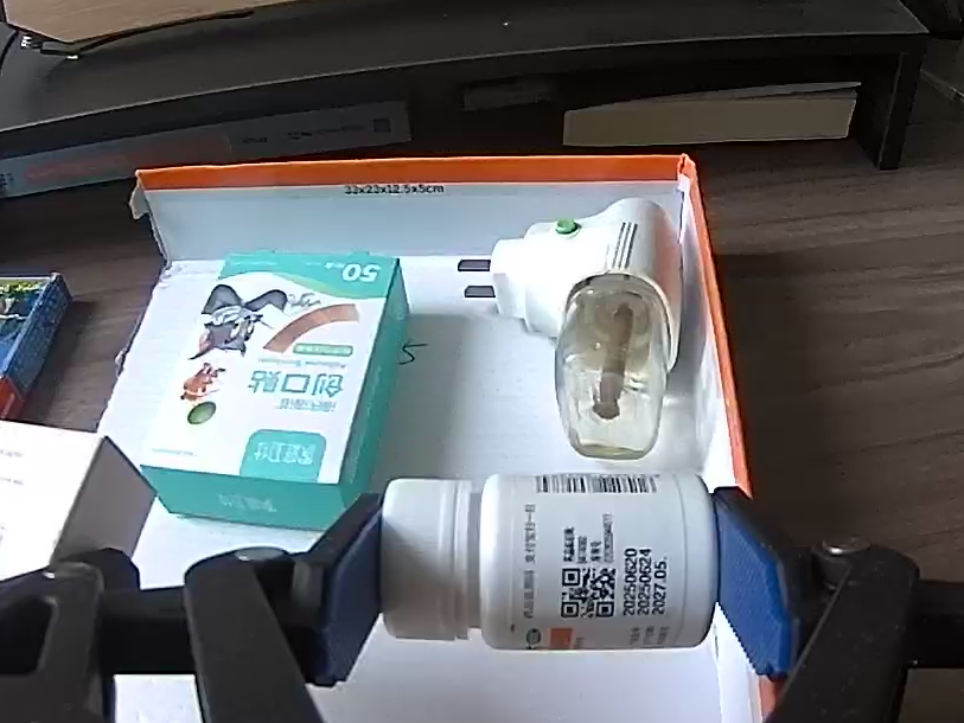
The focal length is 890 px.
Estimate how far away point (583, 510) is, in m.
0.13
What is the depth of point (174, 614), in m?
0.09
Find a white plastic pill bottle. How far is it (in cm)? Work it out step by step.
Pixel: (541, 563)
Endpoints: (548, 475), (548, 650)
Apparent size = 650 - 475 = 175 px
True size ≈ 2.7 cm
Distance = focal length · true size / apparent size = 890 · 2.7 / 175 = 13.7 cm
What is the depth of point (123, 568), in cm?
16.4
